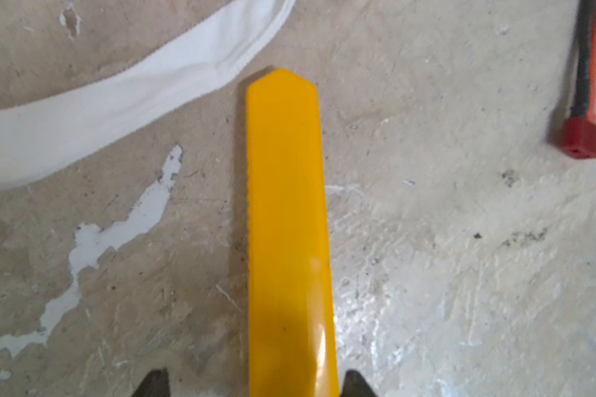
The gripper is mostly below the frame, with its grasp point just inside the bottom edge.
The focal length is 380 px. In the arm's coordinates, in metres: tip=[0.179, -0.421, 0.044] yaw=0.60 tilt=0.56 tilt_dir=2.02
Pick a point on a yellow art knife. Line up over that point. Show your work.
Yellow art knife: pixel (288, 288)
Going straight down, the gripper lands at: (254, 377)
Error right in the picture ≈ 0.010 m
Error up in the picture ≈ 0.022 m
Picture right, in the arm's axes = (cos(yaw), sin(yaw)) = (cos(0.60), sin(0.60)) = (0.825, 0.565)
Picture up, in the arm's axes = (-sin(yaw), cos(yaw)) = (-0.565, 0.825)
Move = error right × picture right + error up × picture up = 0.010 × (0.825, 0.565) + 0.022 × (-0.565, 0.825) = (-0.004, 0.024) m
New position = tip + move = (0.179, -0.421) + (-0.004, 0.024) = (0.175, -0.397) m
Length of the move = √((-0.004)² + 0.024²) = 0.024 m
Lined up before the move (within 0.02 m)? 0.024 ≥ 0.02, so no
